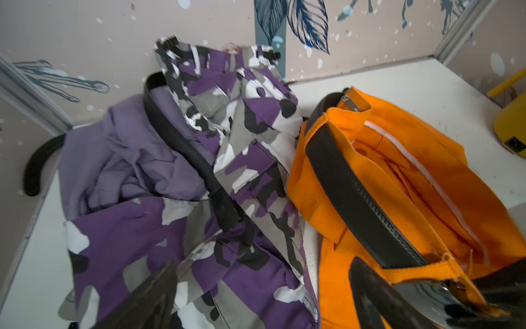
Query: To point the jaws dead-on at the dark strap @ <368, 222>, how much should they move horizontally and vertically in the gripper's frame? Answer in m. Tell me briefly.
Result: It's 0.089 metres right and 0.025 metres down.
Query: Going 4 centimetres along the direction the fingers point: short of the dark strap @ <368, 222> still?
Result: Yep
